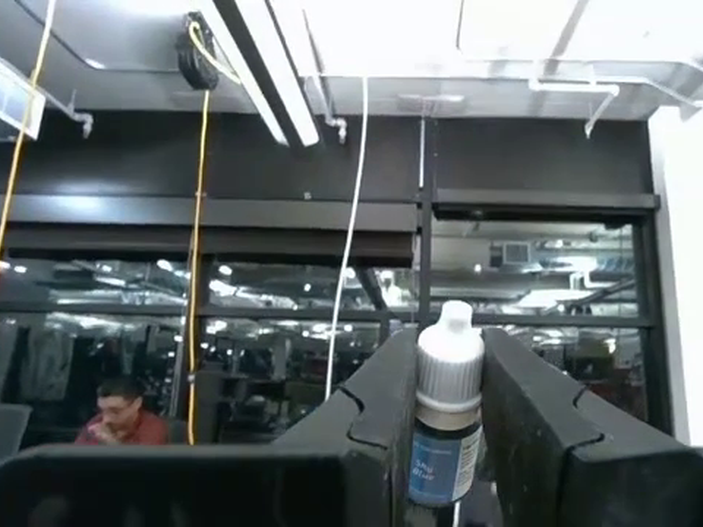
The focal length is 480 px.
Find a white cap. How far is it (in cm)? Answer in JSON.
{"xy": [450, 338], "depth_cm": 9.8}
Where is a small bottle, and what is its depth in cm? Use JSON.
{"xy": [447, 431], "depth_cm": 10.0}
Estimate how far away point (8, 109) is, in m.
2.39
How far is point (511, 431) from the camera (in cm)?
7.7
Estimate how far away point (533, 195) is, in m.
2.86
